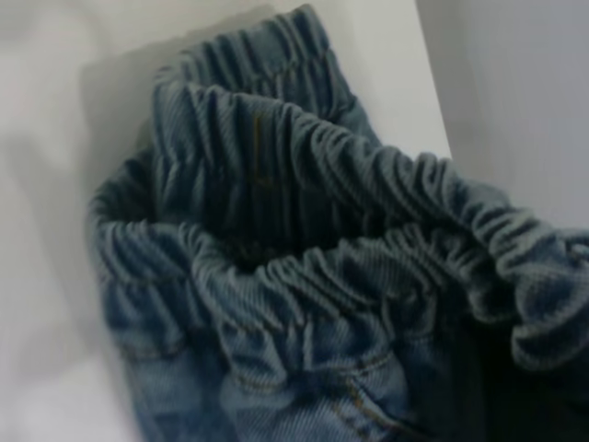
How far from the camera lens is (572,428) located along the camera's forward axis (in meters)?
0.088

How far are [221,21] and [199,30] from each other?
0.010 metres

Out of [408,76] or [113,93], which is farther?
[408,76]

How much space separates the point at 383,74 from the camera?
251 mm

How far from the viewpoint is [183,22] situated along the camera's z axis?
181 mm

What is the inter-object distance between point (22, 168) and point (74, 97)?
0.024 metres

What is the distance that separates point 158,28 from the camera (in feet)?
0.575

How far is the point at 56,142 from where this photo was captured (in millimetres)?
156

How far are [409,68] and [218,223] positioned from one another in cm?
14.1

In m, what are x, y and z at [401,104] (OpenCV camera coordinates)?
(0.046, -0.057, 0.261)

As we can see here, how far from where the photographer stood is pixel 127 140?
17.0 cm

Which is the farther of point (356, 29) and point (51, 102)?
point (356, 29)

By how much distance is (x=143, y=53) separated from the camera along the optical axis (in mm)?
172

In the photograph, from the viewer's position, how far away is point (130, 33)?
0.554ft

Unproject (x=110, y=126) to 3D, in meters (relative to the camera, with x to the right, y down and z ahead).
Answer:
(-0.056, -0.030, 0.166)

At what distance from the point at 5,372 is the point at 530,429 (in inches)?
5.15

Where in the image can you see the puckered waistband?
[350,176]

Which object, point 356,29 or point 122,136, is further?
point 356,29
